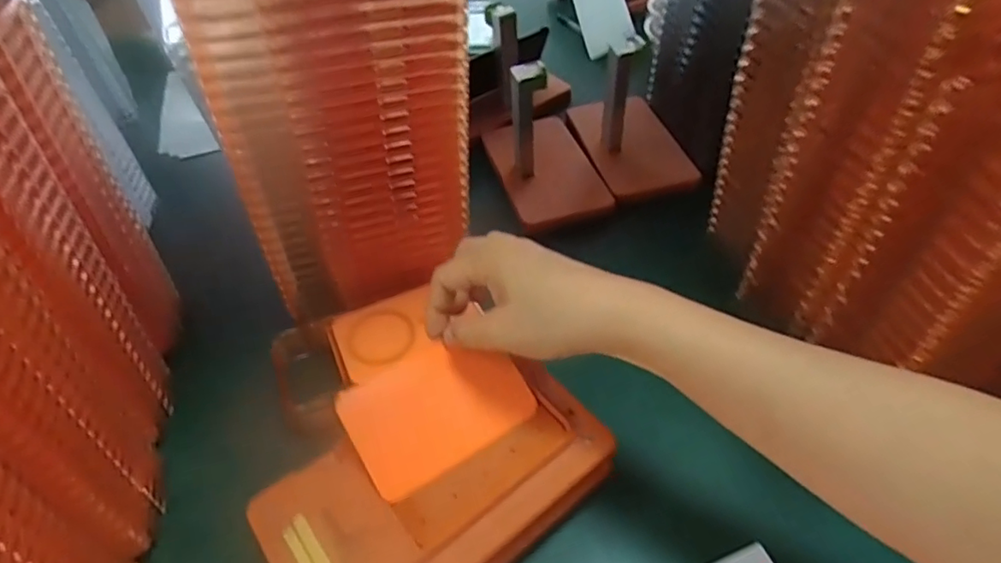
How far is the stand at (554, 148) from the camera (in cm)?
57.8
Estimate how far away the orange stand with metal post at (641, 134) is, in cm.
60.0
